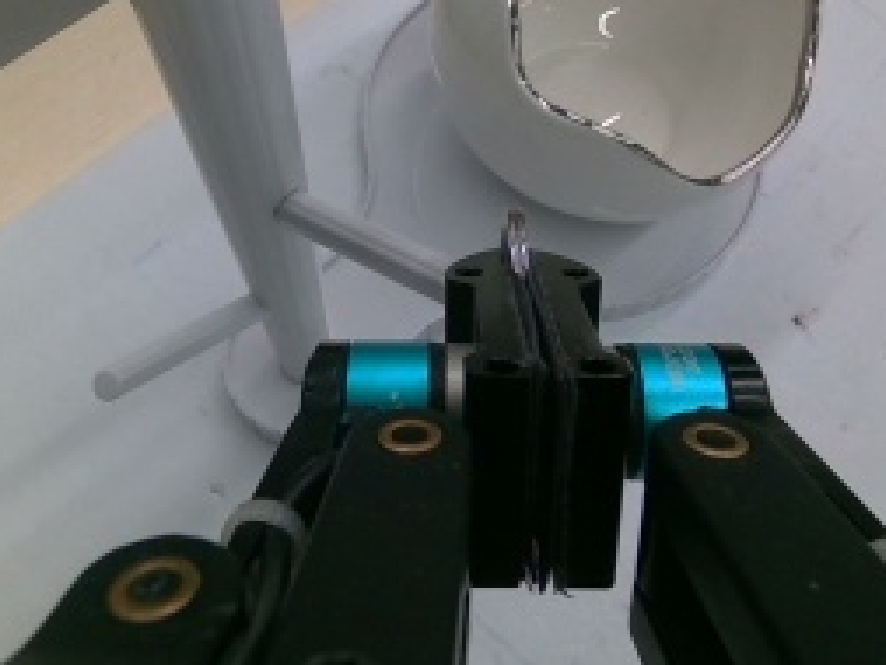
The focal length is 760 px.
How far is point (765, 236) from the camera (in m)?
0.32
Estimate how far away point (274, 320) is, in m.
0.21
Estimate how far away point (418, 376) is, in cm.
8.7
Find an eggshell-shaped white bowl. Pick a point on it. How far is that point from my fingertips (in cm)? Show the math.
Where the fingertips would meet: pixel (506, 330), depth ≈ 11.4 cm
Eggshell-shaped white bowl: pixel (625, 1), depth ≈ 30.2 cm
Ahead = object depth - fingertip depth = 30.2 - 11.4 = 18.8 cm
Right of the fingertips ≈ 6.3 cm
Down from the fingertips ≈ -11.8 cm
Distance = √(ahead² + right² + down²) = √(18.8² + 6.3² + (-11.8)²) = 23.1 cm
